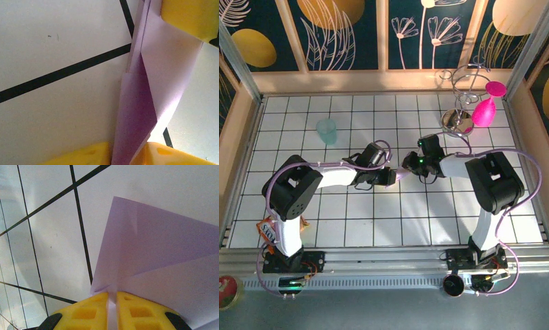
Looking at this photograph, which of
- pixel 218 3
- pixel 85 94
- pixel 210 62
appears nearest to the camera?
pixel 218 3

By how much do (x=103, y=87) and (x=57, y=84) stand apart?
0.068ft

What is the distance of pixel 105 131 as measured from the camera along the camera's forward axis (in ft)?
0.310

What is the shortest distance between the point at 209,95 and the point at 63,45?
3.86 inches

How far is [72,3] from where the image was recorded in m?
0.086

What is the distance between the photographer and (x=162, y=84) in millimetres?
107

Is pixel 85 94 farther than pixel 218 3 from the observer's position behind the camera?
Yes

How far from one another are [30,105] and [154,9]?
7.7cm

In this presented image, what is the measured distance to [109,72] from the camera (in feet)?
0.309

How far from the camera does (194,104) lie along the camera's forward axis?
11.9 centimetres

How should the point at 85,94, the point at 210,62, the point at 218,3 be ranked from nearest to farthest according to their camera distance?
1. the point at 218,3
2. the point at 85,94
3. the point at 210,62

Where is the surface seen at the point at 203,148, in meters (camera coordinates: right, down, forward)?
(0.062, 0.043, 0.124)

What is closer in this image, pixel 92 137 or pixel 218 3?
pixel 218 3

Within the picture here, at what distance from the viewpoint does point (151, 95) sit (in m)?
0.104

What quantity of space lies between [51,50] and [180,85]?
0.074 meters

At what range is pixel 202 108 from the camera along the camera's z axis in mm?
123

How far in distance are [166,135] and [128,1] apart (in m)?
0.076

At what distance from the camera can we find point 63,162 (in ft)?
0.240

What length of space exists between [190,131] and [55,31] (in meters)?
0.097

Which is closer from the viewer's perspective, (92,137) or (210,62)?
(92,137)

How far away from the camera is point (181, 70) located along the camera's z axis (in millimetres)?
113

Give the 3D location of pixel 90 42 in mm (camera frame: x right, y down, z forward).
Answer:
(-9, -18, 90)

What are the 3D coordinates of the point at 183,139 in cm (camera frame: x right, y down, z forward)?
(4.5, 3.5, 11.6)
